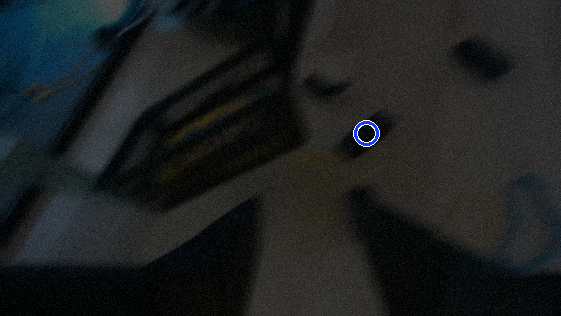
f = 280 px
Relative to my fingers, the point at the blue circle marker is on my right.
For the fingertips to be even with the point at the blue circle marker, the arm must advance 7 inches.
